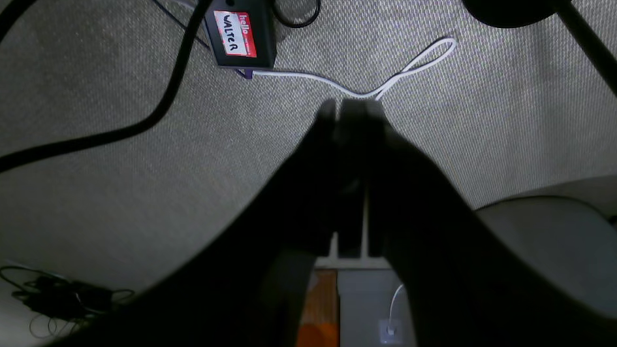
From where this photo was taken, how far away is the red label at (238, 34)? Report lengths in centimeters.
54.9

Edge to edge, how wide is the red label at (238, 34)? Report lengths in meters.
0.051

